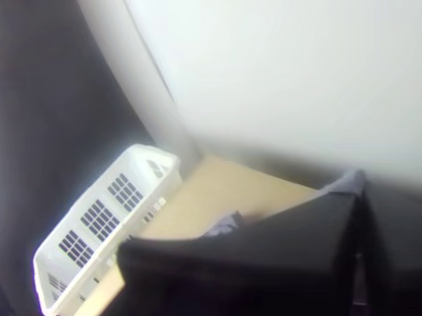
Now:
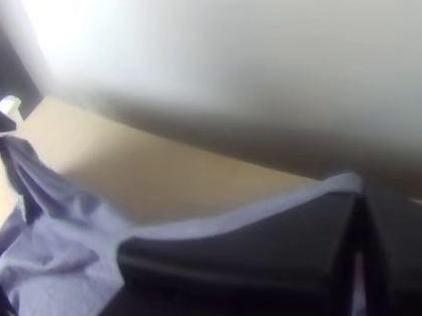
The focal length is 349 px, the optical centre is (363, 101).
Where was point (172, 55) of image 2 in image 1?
[374, 139]
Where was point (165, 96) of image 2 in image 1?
[350, 165]
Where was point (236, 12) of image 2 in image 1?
out of view
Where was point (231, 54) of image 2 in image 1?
out of view
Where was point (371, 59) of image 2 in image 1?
out of view
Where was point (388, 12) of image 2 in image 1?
out of view
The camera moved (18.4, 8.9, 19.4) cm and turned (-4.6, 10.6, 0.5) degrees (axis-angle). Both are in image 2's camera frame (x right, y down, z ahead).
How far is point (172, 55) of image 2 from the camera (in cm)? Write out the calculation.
In image 1: (374, 139)
Lens distortion: too large to triangulate
Estimated depth ≈ 46.1 cm
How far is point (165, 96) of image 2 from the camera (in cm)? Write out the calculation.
In image 1: (350, 165)
Lens distortion: too large to triangulate
Estimated depth ≈ 54.2 cm
